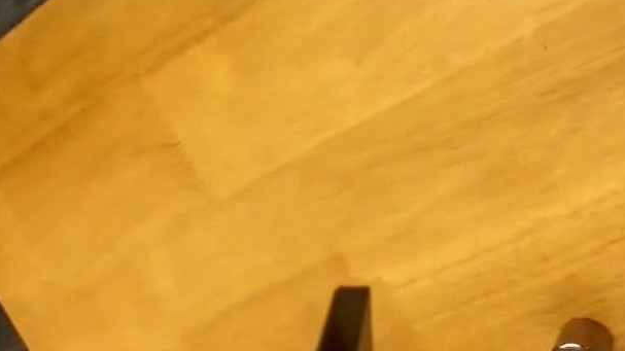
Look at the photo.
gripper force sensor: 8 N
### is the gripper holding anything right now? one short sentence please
no, it doesn't look like the gripper is holding anything.

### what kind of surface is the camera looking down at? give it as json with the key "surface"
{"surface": "wood"}

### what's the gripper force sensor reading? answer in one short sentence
the gripper force sensor reads 8 N.

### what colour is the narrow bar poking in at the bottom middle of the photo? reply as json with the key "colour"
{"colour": "black"}

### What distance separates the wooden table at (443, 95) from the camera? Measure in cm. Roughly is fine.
Approx. 36 centimetres

